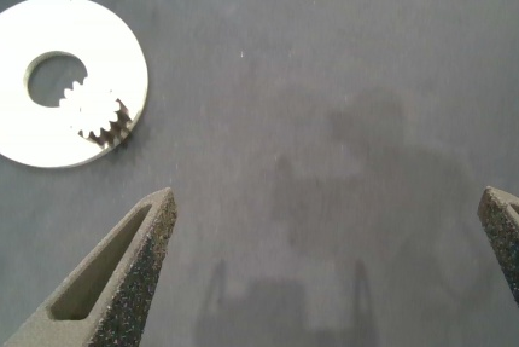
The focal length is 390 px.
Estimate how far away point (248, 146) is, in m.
0.306
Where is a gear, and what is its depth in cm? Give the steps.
Position in the image: (97, 110)
Opposite edges: (76, 132), (114, 94)
Apparent size = √((114 − 76)² + (132 − 94)²) = 54 px
True size ≈ 4.0 cm
Distance = focal length × true size / apparent size = 390 × 4.0 / 54 = 28.9 cm
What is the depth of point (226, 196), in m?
0.300
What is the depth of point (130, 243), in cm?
9.8
